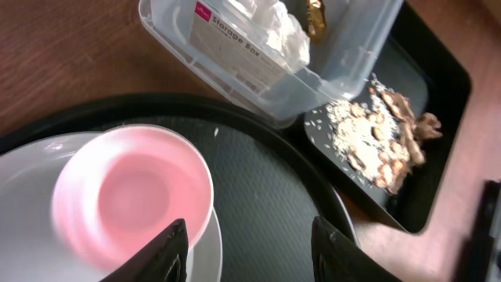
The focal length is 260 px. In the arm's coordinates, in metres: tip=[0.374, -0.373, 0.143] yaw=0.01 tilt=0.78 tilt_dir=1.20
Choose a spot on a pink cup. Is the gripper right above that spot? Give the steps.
Pink cup: at (134, 197)
Spot straight below the gripper: (193, 216)
Gap right in the image: about -0.050 m
Gap up in the image: about 0.015 m
Image right, in the arm's axes = (cos(yaw), sin(yaw)) = (cos(0.01), sin(0.01)) = (1.000, 0.010)
Image up, in the arm's axes = (-sin(yaw), cos(yaw)) = (-0.010, 1.000)
Move = gap right * image right + gap up * image up = -0.050 * (1.000, 0.010) + 0.015 * (-0.010, 1.000) = (-0.050, 0.014) m
New position = tip + move = (0.374, -0.373) + (-0.050, 0.014) = (0.324, -0.359) m
Length of the move = sqrt((-0.050)^2 + 0.014^2) = 0.052 m
Lined up (within 0.02 m)? 0.052 >= 0.02, so no
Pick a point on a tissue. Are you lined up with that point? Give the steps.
Tissue: at (270, 19)
Spot straight below the gripper: (193, 216)
Gap right in the image: about 0.055 m
Gap up in the image: about 0.187 m
Image right, in the arm's axes = (cos(yaw), sin(yaw)) = (cos(0.01), sin(0.01)) = (1.000, 0.010)
Image up, in the arm's axes = (-sin(yaw), cos(yaw)) = (-0.010, 1.000)
Move = gap right * image right + gap up * image up = 0.055 * (1.000, 0.010) + 0.187 * (-0.010, 1.000) = (0.053, 0.188) m
New position = tip + move = (0.374, -0.373) + (0.053, 0.188) = (0.427, -0.185) m
Length of the move = sqrt(0.053^2 + 0.188^2) = 0.195 m
Lined up (within 0.02 m)? 0.195 >= 0.02, so no
